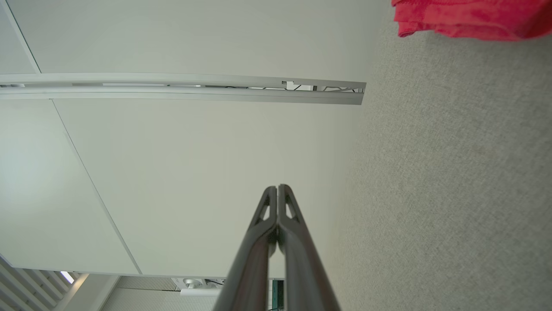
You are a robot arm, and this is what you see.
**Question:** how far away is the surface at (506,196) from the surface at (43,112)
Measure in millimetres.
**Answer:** ~1078mm

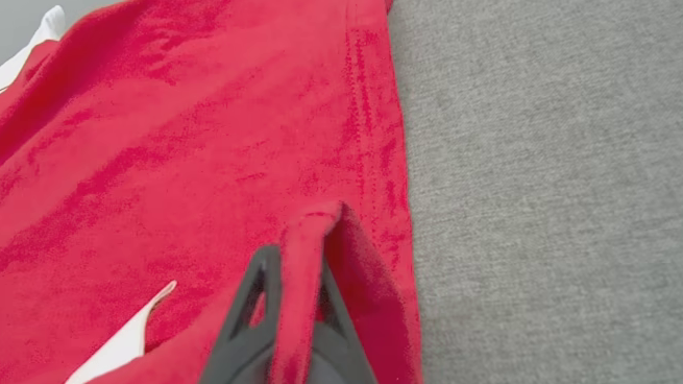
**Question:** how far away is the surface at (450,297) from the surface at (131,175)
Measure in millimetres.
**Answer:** ~145mm

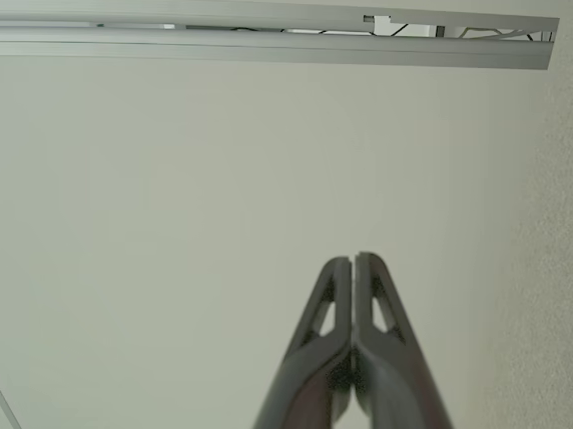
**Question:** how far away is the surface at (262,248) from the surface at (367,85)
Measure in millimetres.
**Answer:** ~331mm

